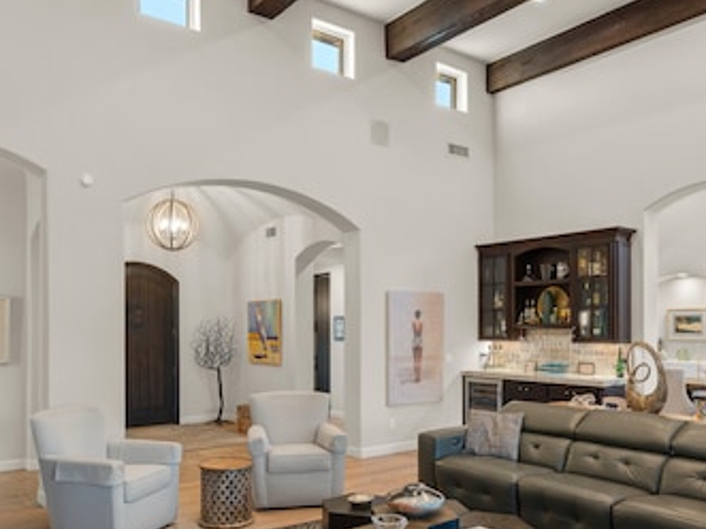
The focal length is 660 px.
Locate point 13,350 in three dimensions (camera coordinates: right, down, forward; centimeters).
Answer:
(-337, 87, 651)

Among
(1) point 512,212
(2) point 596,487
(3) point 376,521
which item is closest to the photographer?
(3) point 376,521

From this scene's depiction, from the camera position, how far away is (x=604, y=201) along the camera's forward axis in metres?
7.56

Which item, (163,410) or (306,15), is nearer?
(306,15)

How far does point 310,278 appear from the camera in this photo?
373 inches

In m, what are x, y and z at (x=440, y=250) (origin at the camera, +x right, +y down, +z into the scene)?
(1.07, -0.15, 8.11)

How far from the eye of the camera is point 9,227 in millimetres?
6639

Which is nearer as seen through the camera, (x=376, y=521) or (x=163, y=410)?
(x=376, y=521)

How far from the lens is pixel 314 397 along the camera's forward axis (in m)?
5.69

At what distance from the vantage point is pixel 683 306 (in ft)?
38.0

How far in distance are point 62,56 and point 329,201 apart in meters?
2.83

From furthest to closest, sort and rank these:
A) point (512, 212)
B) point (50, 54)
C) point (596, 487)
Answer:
point (512, 212) > point (50, 54) > point (596, 487)

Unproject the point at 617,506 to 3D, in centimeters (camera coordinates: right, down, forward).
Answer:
(157, 144, 381)

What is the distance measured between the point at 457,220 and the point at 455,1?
8.50ft

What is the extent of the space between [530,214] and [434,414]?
2762 millimetres

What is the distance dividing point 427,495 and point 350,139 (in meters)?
4.58

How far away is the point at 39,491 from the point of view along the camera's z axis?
5.38 metres

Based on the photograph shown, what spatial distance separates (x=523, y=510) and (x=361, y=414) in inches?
120

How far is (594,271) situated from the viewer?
7401 millimetres

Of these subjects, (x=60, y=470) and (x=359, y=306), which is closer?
(x=60, y=470)

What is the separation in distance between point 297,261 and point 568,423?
5.09 metres

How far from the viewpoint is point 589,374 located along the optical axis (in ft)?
24.3

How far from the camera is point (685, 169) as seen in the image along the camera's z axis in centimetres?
685
